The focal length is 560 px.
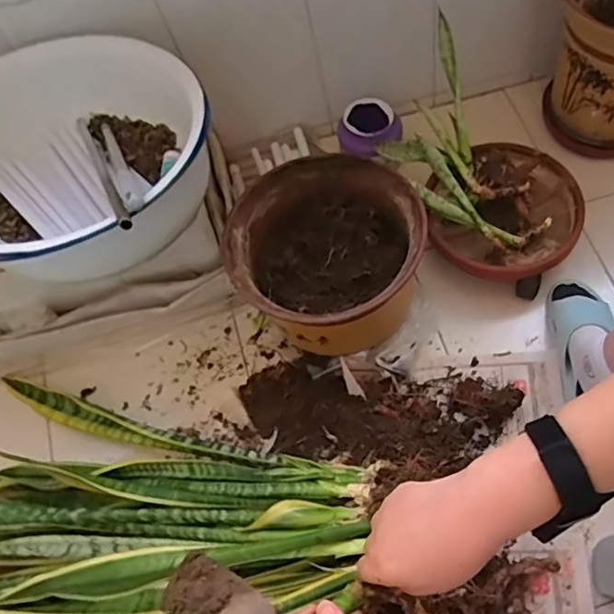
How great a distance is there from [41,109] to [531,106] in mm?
825

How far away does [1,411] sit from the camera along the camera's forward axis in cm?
104.3

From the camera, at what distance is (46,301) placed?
95.2 centimetres

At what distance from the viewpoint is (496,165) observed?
0.88 metres

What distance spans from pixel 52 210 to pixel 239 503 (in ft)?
1.44

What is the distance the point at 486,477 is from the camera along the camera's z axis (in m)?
0.34

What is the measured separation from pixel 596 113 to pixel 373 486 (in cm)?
77.9

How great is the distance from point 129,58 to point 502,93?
0.70 m

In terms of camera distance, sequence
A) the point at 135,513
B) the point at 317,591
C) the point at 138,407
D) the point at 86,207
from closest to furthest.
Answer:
the point at 317,591 < the point at 135,513 < the point at 86,207 < the point at 138,407

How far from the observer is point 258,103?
1.12m

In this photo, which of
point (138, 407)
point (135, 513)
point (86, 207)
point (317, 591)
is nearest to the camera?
point (317, 591)

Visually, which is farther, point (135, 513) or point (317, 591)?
point (135, 513)

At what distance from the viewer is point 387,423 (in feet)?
2.48

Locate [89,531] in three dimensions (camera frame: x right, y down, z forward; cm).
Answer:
(-24.8, 27.4, 70.0)

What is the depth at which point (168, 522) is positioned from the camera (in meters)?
0.68

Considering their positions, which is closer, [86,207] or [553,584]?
[553,584]

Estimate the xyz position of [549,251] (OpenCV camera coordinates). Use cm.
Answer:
(39.6, -8.6, 84.9)

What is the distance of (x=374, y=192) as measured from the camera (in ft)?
2.74

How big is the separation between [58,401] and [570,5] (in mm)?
975

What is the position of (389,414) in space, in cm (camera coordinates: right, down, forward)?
(12.4, 15.7, 76.8)

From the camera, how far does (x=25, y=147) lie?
89.2 centimetres

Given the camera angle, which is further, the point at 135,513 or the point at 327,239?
the point at 327,239

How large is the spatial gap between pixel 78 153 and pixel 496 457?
0.74 metres
